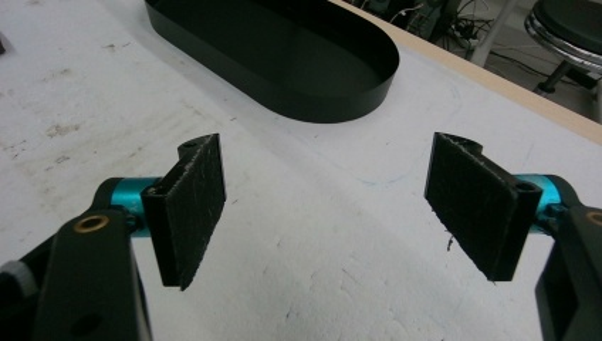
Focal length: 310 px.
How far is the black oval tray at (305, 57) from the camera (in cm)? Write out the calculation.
True size ≈ 19.1 cm
Edge pixels: (198, 61), (398, 61)
Size in pixels = 398 − 198 = 200 px
Distance = focal length × true size / size in pixels = 310 × 19.1 / 200 = 29.6 cm
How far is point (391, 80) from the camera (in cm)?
26.9
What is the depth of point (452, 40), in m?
1.711
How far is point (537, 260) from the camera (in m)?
0.206
